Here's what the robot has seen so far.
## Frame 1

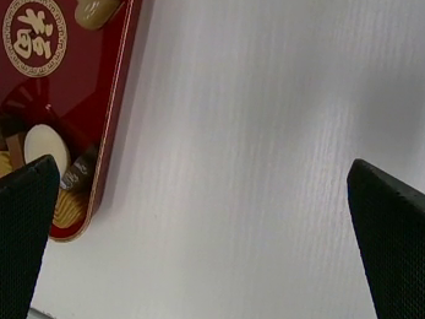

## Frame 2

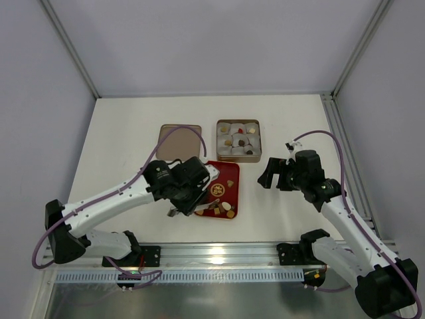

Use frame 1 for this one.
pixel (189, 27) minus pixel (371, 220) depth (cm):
13.0
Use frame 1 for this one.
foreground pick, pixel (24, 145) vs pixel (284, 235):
pixel (284, 235)
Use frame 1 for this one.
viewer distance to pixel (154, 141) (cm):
28.6
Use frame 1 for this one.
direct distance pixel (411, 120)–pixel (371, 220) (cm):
11.2
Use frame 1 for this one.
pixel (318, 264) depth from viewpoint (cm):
26.0
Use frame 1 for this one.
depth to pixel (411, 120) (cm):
22.4
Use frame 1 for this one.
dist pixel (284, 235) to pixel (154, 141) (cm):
9.2
